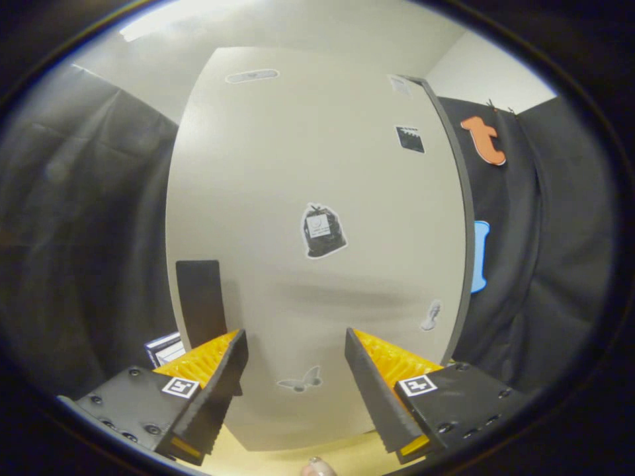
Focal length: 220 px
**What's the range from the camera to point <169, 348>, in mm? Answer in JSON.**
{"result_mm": 400}

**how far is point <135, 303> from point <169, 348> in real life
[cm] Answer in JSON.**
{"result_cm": 31}

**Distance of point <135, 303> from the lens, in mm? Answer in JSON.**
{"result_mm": 542}

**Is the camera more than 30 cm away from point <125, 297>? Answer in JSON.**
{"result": true}

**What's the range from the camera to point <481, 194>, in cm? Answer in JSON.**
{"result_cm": 61}

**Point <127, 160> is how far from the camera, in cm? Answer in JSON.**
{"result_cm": 50}

